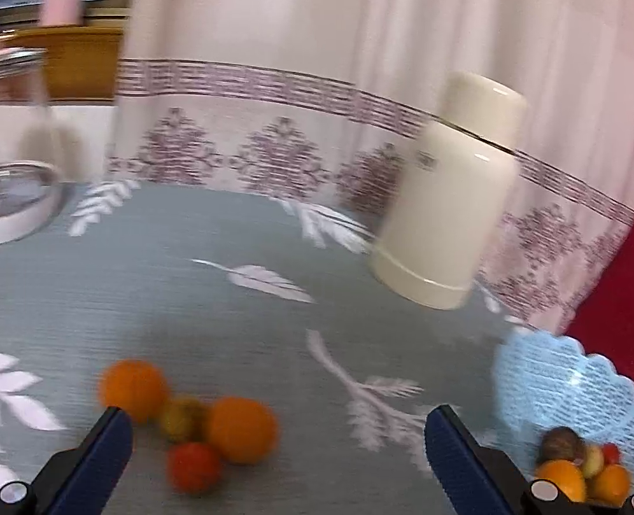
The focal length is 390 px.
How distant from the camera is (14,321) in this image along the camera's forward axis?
0.22 meters

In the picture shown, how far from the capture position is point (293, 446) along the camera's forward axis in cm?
21.1

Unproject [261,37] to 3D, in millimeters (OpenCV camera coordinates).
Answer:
(-68, -307, 479)

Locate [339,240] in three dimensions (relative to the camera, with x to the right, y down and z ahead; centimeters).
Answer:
(2.8, -2.1, 48.7)

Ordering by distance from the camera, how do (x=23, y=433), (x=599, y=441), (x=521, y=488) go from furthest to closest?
(x=599, y=441), (x=23, y=433), (x=521, y=488)

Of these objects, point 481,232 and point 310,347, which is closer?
point 310,347

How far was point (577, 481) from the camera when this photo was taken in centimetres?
18.7

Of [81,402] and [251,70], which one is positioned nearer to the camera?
[81,402]

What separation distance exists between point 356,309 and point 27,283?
293mm

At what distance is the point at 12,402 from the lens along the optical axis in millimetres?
168

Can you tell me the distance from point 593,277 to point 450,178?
3.022 feet

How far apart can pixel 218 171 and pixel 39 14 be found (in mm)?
405

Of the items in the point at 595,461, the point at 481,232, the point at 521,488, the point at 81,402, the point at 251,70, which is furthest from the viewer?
the point at 251,70

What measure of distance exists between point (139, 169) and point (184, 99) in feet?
0.38

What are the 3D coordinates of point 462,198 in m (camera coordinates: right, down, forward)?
(0.144, -0.060, 0.368)

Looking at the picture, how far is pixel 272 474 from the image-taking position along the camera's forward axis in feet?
0.62

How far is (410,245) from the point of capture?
404 mm

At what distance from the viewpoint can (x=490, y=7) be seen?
523 millimetres

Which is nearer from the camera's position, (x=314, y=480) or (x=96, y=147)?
(x=314, y=480)

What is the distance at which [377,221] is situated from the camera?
571 mm

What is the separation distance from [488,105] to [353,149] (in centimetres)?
28.1

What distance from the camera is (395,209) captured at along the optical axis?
1.376 ft

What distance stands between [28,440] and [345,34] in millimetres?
565
